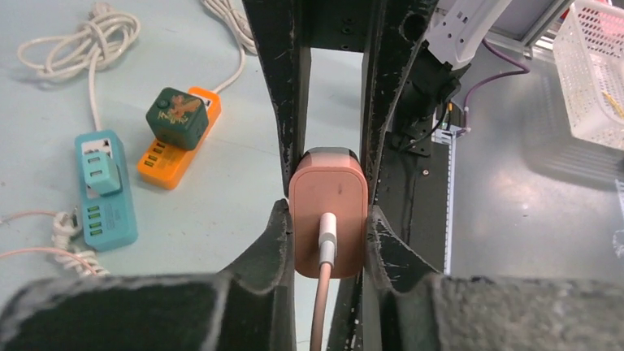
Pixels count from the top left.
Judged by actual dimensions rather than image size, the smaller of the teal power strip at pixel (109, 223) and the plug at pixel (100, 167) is the plug.
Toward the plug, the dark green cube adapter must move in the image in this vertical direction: down.
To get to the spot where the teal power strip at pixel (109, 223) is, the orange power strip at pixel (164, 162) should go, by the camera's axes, 44 millimeters left, 75 millimeters down and 48 millimeters back.
